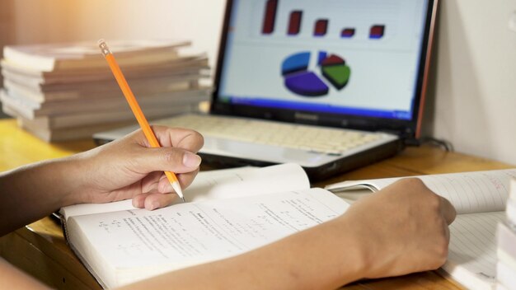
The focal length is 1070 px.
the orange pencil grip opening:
0.008 m
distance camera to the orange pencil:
0.947 m
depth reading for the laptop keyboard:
1.179 m
